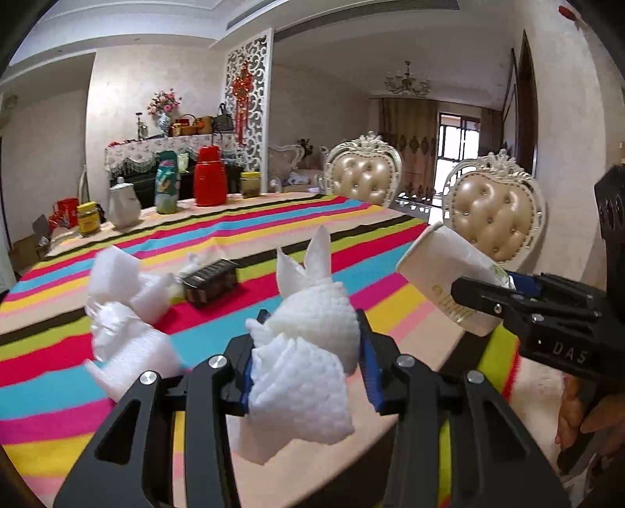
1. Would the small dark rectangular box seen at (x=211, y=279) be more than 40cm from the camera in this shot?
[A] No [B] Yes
A
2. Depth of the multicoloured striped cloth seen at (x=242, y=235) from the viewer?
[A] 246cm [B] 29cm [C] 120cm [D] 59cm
D
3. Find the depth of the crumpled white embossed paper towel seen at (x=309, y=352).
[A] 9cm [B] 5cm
A
